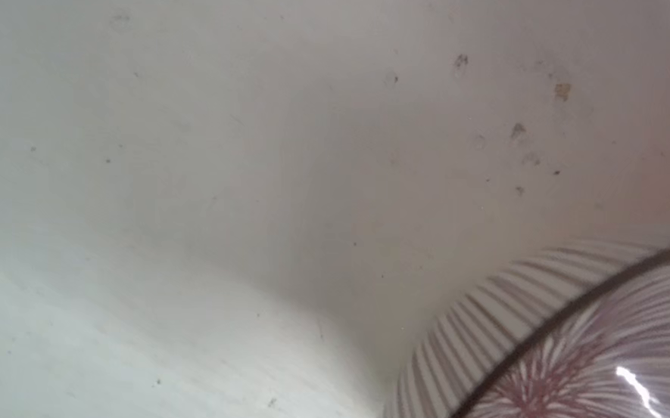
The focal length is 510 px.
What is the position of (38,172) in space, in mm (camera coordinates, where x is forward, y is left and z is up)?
(113, 63, 7)

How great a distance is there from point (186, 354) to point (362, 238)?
0.162 feet

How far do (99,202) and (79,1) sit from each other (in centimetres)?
3.9

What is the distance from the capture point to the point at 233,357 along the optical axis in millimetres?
126

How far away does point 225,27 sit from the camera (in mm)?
111

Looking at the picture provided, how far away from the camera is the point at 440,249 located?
0.12m

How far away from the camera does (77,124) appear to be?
112 mm

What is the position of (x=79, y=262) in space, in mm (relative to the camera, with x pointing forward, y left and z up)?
(118, 56, -11)

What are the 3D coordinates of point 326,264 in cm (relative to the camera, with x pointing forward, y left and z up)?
(12.4, 0.2, -1.3)

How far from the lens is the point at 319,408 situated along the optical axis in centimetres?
13.2

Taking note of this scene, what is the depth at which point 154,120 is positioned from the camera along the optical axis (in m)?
0.11

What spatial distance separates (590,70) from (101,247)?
0.12 m

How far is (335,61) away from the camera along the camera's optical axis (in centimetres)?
11.4

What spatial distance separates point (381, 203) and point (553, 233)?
0.04 meters

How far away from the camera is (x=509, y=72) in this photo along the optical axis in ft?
0.39

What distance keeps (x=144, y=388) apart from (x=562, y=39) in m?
0.13

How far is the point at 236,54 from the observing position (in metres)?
0.11

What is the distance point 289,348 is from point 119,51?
0.07 m
